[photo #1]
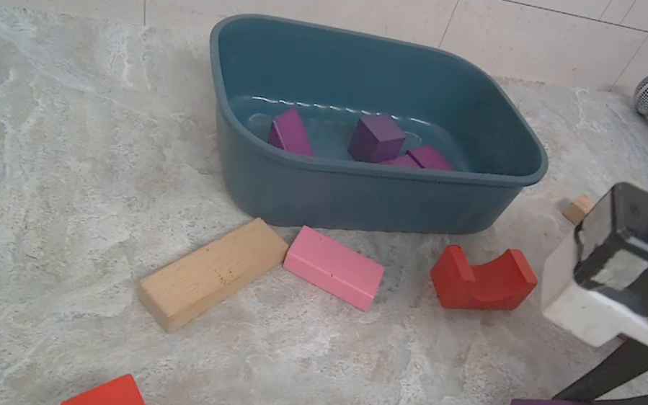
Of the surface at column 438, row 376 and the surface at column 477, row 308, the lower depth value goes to the surface at column 438, row 376.
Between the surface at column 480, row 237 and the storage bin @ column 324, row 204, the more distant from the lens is the surface at column 480, row 237.
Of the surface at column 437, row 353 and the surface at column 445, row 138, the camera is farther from the surface at column 445, row 138.
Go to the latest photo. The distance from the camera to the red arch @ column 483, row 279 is 32.7 centimeters.
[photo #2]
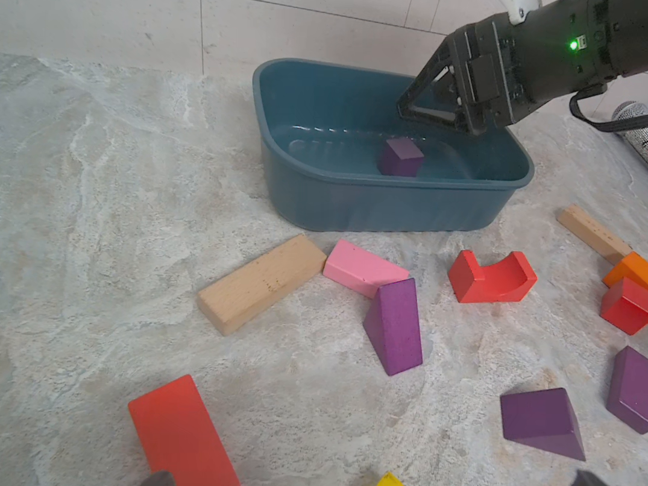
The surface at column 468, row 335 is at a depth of 29.9 centimeters.
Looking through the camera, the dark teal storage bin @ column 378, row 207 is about 32.7 centimeters away.
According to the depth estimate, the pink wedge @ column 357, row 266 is 30.2 centimeters from the camera.
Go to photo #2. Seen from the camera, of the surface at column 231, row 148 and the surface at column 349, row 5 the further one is the surface at column 349, row 5.
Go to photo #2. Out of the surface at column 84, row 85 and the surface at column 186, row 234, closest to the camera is the surface at column 186, row 234.
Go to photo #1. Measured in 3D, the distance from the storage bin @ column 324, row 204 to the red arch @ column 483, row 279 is 11.9 centimeters.
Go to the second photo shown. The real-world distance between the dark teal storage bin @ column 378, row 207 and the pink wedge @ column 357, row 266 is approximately 5.4 centimeters.
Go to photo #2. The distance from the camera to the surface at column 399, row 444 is 24.0 centimeters.
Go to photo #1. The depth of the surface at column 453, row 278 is 31.8 centimeters.
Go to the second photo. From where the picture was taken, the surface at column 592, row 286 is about 36.1 centimeters away.
